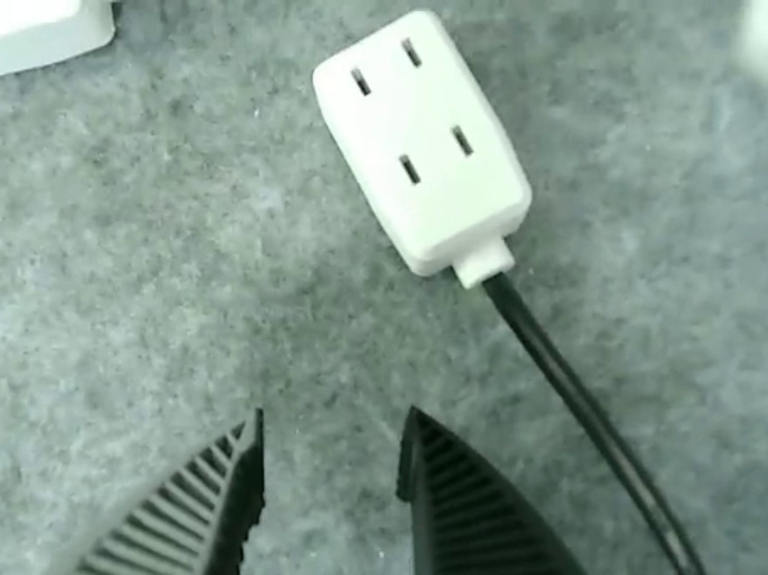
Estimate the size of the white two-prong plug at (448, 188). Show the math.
Actual span: about 5.8 cm
Edge pixels: (366, 39), (496, 273)
Apparent span = sqrt((496 - 366)^2 + (273 - 39)^2) = 268 px
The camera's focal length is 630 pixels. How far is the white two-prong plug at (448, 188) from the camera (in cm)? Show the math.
Depth = focal length * actual span / apparent span = 630 * 5.8 / 268 = 13.6 cm
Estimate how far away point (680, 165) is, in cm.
14.2
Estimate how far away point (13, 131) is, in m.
0.171
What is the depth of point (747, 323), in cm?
13.6
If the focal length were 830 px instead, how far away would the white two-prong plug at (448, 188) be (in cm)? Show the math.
Depth = focal length * actual span / apparent span = 830 * 5.8 / 268 = 18.0 cm
